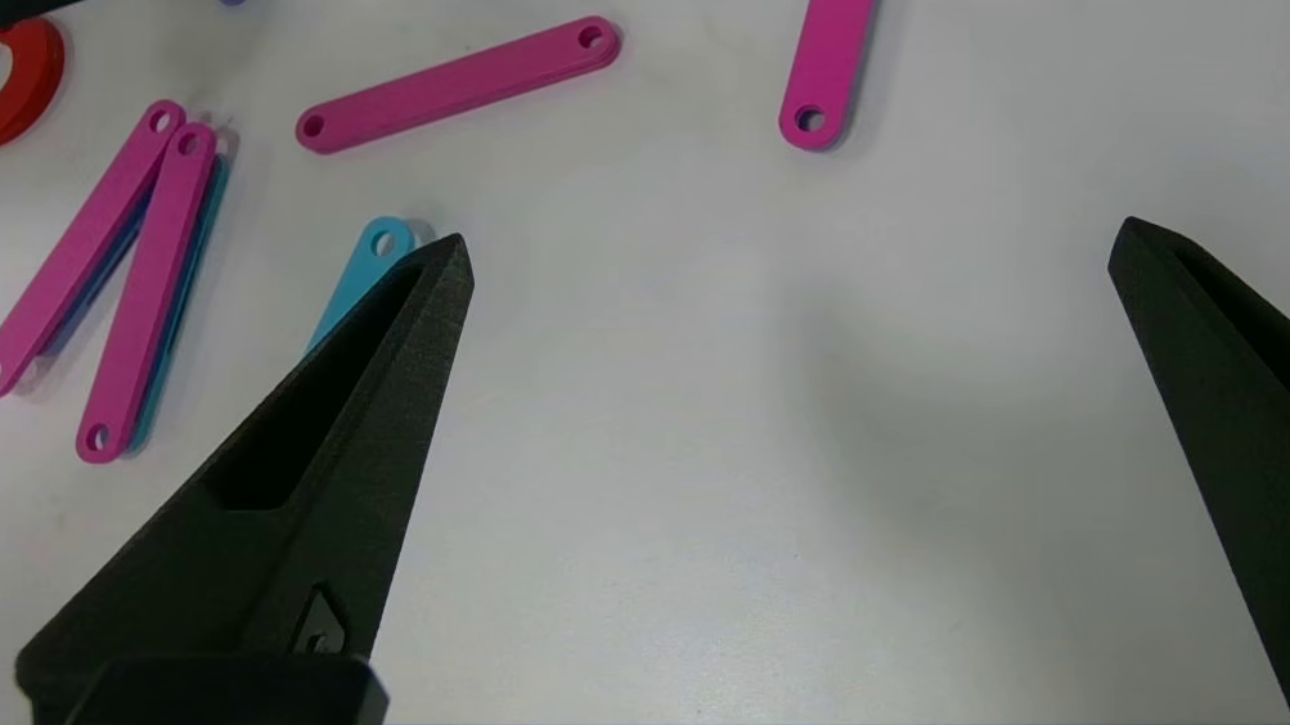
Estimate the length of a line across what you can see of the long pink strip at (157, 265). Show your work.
True span ≈ 12.8 cm
Edges: (95, 463), (201, 125)
Span in the image = √((201 - 95)² + (463 - 125)²) = 354 px
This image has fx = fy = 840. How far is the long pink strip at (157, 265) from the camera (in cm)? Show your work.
Depth = focal length × true span / span in the image = 840 × 12.8 / 354 = 30.4 cm
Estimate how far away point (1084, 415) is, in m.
0.231
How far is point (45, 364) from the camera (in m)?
0.320
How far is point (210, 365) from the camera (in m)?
0.302
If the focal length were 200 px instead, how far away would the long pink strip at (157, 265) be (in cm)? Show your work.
Depth = focal length × true span / span in the image = 200 × 12.8 / 354 = 7.2 cm
